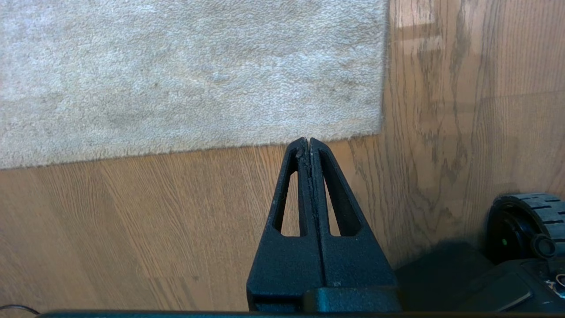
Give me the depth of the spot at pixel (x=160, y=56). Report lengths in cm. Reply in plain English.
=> In camera coordinates, the spot at pixel (x=160, y=56) has a depth of 42.2 centimetres.
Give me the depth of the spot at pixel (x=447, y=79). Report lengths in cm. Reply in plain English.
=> In camera coordinates, the spot at pixel (x=447, y=79) has a depth of 42.2 centimetres.
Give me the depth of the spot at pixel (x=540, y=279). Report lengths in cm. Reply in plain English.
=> In camera coordinates, the spot at pixel (x=540, y=279) has a depth of 31.4 centimetres.
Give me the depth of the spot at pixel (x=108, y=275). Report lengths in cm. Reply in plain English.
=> In camera coordinates, the spot at pixel (x=108, y=275) has a depth of 63.6 centimetres.
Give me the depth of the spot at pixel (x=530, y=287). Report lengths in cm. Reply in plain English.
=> In camera coordinates, the spot at pixel (x=530, y=287) has a depth of 30.3 centimetres.
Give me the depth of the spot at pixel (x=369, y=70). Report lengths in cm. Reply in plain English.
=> In camera coordinates, the spot at pixel (x=369, y=70) has a depth of 40.9 centimetres.
